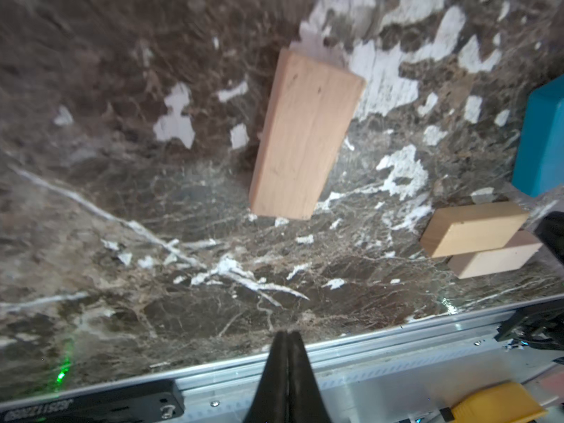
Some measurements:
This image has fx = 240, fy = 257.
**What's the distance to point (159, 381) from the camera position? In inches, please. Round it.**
8

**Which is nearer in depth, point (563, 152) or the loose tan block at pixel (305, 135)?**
loose tan block at pixel (305, 135)

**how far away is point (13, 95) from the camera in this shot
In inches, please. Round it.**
3

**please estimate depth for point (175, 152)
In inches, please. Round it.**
4

